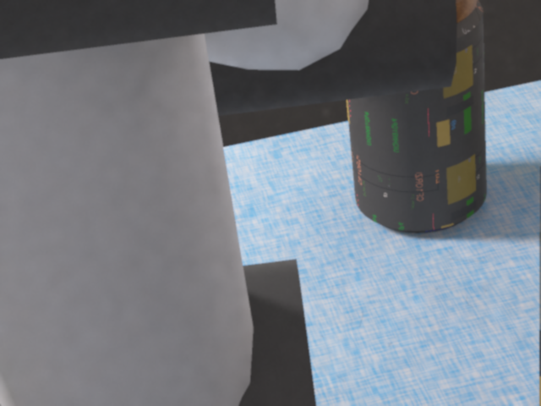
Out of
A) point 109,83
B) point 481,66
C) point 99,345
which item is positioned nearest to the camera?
point 109,83

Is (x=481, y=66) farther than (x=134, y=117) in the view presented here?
Yes

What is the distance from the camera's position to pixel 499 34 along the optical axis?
1.21 metres

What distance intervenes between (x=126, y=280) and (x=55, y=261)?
19mm

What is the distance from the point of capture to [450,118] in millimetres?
743

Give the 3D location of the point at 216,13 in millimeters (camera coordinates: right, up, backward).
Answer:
(-10, 34, -241)

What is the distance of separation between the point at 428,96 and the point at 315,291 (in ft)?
0.41

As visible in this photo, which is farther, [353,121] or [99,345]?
[353,121]

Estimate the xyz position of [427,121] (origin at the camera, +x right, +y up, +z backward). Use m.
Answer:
(0.085, 0.044, -0.740)

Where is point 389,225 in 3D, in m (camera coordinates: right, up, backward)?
(0.069, -0.013, -0.786)

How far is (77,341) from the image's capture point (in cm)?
33.0

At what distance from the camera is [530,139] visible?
2.821 ft

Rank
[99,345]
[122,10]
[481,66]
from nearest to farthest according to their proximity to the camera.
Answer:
[122,10], [99,345], [481,66]

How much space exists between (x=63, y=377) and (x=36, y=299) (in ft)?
0.12

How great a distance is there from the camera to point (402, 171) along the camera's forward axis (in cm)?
76.0

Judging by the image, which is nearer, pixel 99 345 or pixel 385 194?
pixel 99 345

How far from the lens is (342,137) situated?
2.908 feet

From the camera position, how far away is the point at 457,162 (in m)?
0.76

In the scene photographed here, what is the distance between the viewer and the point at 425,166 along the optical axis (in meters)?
0.76

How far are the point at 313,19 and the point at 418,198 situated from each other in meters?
0.35

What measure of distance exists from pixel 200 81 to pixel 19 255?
5.6cm

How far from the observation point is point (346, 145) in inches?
34.58

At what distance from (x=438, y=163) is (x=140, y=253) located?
0.46m
